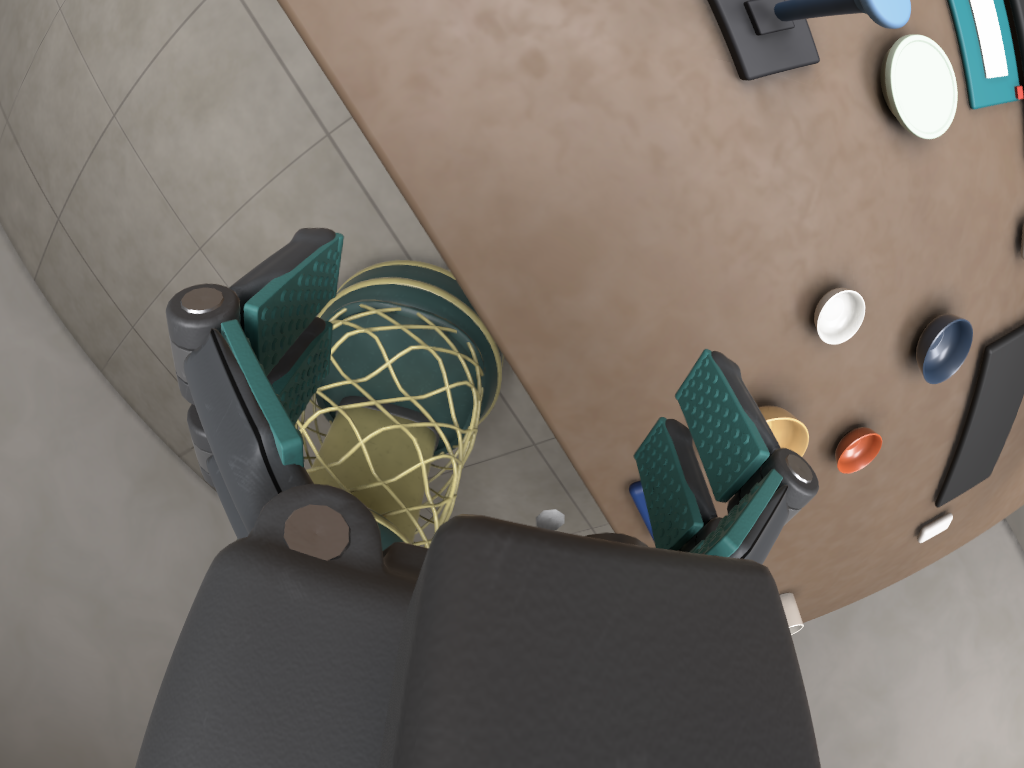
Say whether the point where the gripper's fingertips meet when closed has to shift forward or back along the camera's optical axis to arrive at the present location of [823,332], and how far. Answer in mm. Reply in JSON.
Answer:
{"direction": "forward", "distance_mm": 259}

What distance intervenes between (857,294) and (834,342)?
61 mm

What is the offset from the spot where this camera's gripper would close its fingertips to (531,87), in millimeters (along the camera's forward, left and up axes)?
(158, -16, 226)

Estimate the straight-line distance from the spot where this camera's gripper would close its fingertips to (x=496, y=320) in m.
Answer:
0.297

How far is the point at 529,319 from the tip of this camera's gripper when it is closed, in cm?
29.5

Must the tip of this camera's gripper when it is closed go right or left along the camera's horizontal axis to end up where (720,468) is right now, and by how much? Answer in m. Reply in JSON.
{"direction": "right", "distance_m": 0.056}

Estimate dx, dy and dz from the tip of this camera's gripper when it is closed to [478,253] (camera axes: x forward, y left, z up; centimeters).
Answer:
(25.0, 2.9, 11.0)

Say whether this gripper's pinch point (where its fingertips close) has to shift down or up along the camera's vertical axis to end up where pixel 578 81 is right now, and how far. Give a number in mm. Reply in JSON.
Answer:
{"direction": "up", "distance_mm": 230}

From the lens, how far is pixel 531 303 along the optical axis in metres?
0.415

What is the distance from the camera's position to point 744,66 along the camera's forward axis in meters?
0.250

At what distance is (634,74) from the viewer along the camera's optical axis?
281mm

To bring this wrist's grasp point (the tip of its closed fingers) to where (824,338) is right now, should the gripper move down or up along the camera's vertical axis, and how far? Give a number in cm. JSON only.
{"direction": "up", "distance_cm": 4.1}

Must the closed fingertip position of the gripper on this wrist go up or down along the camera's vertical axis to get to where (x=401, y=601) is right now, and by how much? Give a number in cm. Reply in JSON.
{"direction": "down", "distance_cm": 3.1}

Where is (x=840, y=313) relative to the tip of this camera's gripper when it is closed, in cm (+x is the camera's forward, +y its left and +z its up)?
(25.1, -36.0, 6.9)

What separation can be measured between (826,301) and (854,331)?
0.063 metres

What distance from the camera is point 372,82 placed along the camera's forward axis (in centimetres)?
29.1

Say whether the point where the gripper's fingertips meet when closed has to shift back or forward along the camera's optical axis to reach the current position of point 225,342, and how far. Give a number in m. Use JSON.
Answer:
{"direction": "back", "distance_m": 0.069}

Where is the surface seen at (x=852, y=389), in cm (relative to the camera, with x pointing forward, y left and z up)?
(45.6, -44.2, -0.7)

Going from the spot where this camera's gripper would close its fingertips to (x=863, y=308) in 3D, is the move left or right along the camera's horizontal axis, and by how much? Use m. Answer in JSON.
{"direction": "right", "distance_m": 0.373}

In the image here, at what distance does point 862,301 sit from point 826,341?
0.061 metres
